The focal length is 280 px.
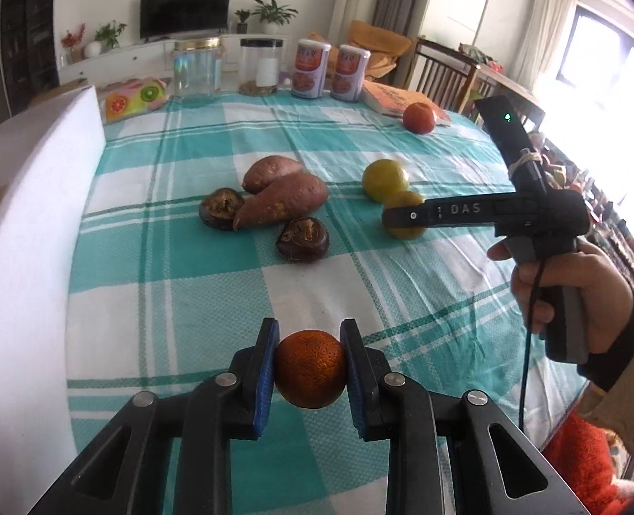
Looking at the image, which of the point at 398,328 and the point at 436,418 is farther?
the point at 398,328

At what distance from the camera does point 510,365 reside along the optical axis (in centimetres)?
19.6

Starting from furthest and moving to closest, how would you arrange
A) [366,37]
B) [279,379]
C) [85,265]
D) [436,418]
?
1. [366,37]
2. [85,265]
3. [279,379]
4. [436,418]

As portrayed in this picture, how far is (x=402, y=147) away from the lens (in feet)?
1.370

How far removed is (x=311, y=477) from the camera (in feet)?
0.418

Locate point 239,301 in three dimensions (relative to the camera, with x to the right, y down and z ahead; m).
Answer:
(-0.057, 0.033, 0.196)

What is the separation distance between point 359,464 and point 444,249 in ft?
0.729

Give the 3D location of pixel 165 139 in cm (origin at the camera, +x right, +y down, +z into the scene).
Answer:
(-21.0, -16.5, 32.1)

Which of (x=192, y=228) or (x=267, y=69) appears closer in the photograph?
(x=192, y=228)

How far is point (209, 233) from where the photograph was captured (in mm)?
231

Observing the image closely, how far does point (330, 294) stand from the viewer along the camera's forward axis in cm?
21.3

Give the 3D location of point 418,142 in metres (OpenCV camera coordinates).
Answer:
(0.181, -0.203, 0.441)

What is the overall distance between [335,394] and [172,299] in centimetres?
14.5

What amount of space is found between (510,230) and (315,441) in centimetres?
18.7

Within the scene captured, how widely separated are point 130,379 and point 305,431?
0.392 ft

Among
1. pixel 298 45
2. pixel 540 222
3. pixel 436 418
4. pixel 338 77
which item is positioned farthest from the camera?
pixel 338 77

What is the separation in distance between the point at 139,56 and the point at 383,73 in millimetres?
2154

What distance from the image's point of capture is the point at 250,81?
0.443 metres

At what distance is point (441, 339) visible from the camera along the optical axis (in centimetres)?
20.3

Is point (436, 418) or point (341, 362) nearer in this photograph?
point (436, 418)

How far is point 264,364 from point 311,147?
32.7 cm

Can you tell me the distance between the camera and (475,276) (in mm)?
257

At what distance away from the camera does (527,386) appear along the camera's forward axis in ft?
0.602
